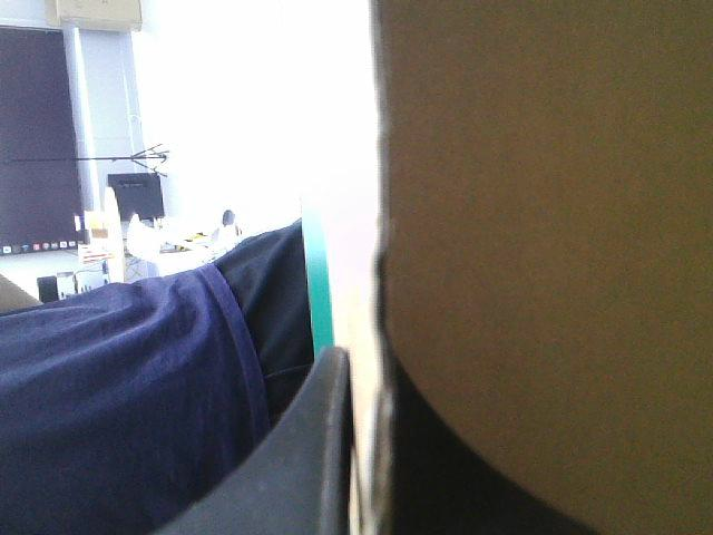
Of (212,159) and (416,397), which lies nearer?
(416,397)

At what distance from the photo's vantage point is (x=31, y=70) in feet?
12.479

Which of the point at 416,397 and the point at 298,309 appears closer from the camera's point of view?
the point at 416,397

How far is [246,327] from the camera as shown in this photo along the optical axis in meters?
0.840

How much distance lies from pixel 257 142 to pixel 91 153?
65.71 inches

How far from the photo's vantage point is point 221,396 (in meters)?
0.723

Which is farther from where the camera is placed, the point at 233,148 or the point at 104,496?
the point at 233,148

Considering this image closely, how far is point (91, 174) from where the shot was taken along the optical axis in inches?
155.14

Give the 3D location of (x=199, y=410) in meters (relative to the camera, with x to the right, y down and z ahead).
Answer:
(-0.182, 0.204, 0.662)

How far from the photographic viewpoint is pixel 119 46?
4.056 metres

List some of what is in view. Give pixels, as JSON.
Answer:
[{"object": "board", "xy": [536, 222]}]

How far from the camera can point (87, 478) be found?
0.539m

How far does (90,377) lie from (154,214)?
3443mm

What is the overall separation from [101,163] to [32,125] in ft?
1.590

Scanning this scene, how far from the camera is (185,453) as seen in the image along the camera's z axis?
0.625m

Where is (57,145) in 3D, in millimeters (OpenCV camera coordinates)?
(-2045, -657, 3858)

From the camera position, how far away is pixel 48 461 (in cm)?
53.6

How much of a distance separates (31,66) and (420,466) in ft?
14.765
